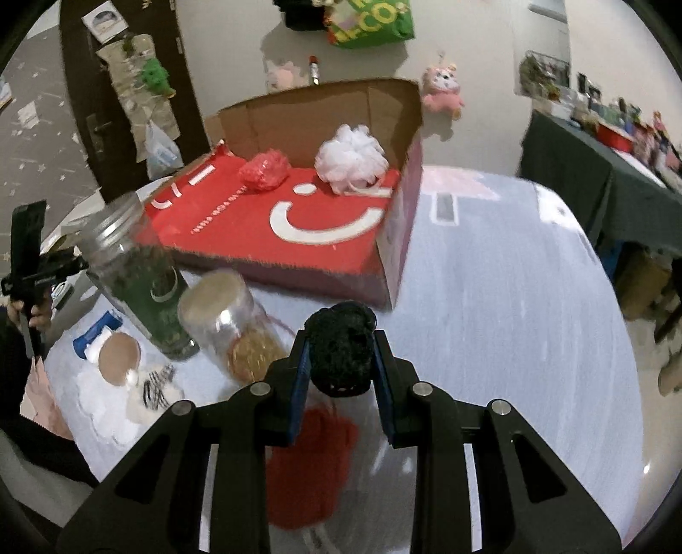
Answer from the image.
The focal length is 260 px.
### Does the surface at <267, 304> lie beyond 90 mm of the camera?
yes

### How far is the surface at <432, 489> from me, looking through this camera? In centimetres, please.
approx. 3.8 cm

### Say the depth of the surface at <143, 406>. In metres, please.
approx. 0.139 m

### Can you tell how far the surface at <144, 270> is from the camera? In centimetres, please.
approx. 13.5 cm

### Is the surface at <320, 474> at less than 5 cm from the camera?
no

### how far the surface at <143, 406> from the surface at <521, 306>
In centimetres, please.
approx. 30.5 cm

